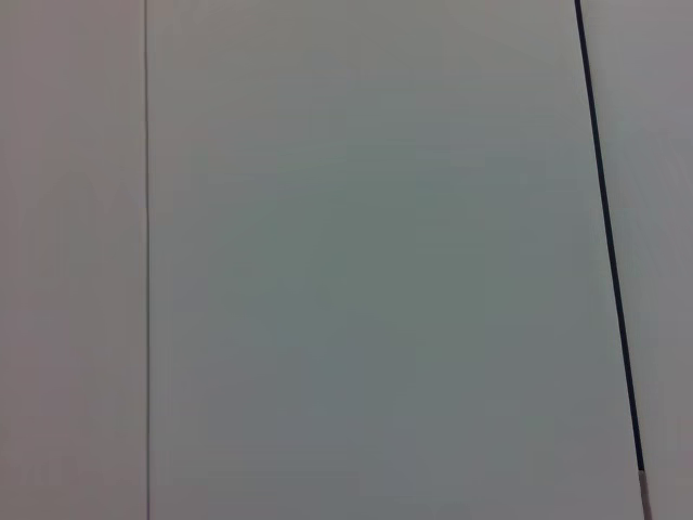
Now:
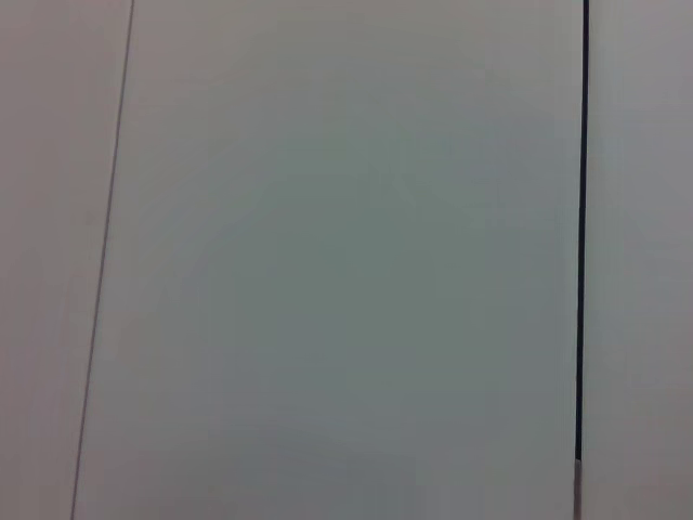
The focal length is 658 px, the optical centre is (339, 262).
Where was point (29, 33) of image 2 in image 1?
[53, 124]
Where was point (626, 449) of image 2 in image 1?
[687, 457]
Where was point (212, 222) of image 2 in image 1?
[248, 282]
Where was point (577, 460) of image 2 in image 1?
[640, 471]
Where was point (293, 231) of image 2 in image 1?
[327, 281]
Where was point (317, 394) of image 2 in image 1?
[372, 439]
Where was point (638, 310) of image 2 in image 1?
[678, 318]
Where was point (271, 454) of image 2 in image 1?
[334, 503]
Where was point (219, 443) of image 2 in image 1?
[282, 498]
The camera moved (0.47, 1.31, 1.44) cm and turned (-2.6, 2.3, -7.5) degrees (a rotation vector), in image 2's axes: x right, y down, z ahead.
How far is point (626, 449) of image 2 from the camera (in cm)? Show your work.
In image 1: (687, 457)
Lens distortion: small
Corrected for the turn = (687, 457) rotated by (2.6, -2.3, 7.5) degrees = (624, 462)
Disparity in y = 462 − 449 = 13 px
Pixels from centre = 462 − 262 = 200 px
Depth = (focal length × move down − pixels from centre × move ahead) ÷ disparity = (658 × 1.31 − 200 × 1.44) ÷ 13 = (861.98 − 288) ÷ 13 = 573.98 ÷ 13 = 44.2 cm
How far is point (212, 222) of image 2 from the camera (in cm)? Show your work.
In image 1: (248, 282)
Lens distortion: small
Corrected for the turn = (248, 282) rotated by (2.6, -2.3, 7.5) degrees = (221, 238)
Disparity in y = 238 − 222 = 16 px
Pixels from centre = 238 − 262 = -24 px
Depth = (focal length × move down − pixels from centre × move ahead) ÷ disparity = (658 × 1.31 − (-24) × 1.44) ÷ 16 = (861.98 − (-34.56)) ÷ 16 = 896.54 ÷ 16 = 56.0 cm
